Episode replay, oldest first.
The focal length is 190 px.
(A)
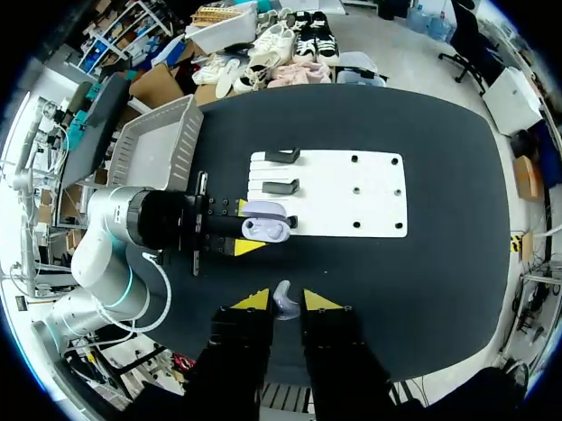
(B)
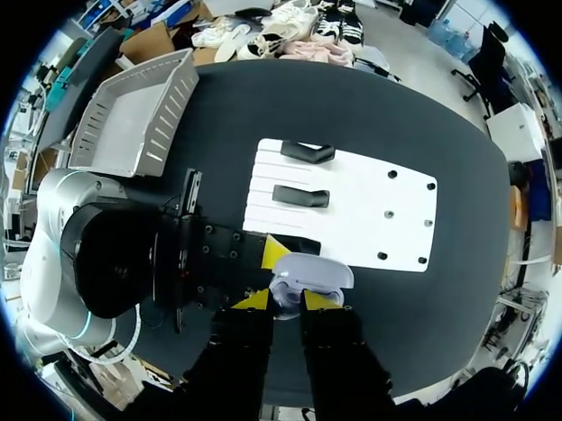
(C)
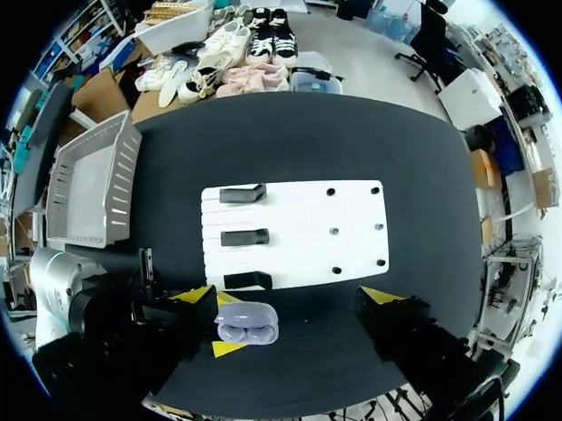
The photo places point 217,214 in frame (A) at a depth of 22 cm.
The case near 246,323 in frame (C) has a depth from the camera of 12 cm.
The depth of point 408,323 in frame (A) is 26 cm.
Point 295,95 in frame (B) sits 27 cm from the camera.
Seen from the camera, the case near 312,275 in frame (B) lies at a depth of 10 cm.
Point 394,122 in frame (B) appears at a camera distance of 26 cm.
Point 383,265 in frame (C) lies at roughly 27 cm from the camera.
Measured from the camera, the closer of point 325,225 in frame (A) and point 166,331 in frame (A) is point 325,225 in frame (A).
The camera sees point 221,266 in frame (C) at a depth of 27 cm.
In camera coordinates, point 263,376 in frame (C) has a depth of 25 cm.
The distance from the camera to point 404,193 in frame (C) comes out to 30 cm.
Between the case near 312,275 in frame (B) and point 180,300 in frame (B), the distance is 10 cm.
